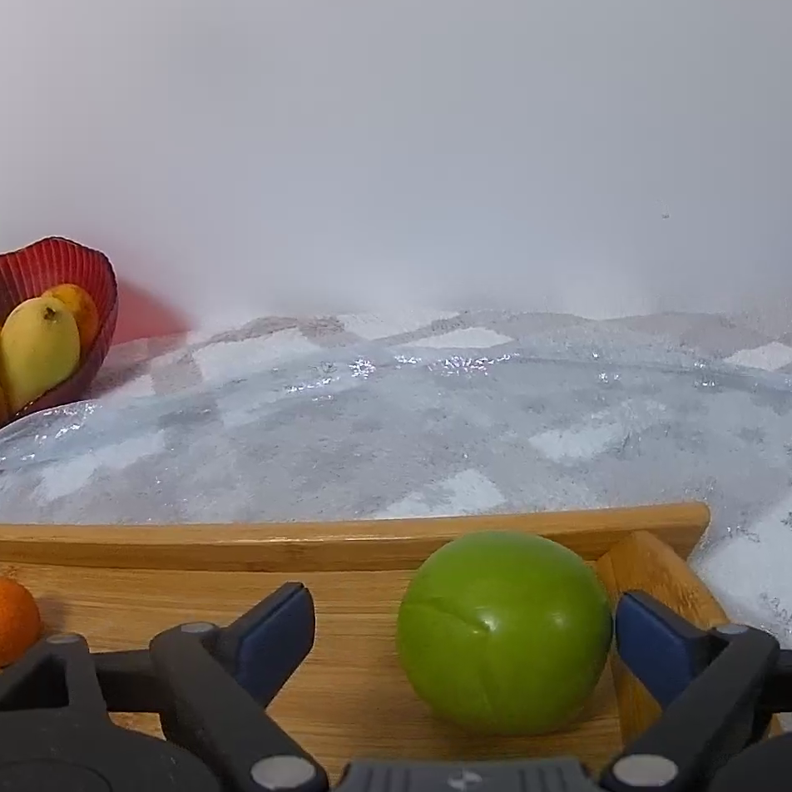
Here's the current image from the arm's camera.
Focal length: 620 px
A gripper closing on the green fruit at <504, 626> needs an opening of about 5.6cm.
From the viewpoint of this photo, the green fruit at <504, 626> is 14.8cm away.
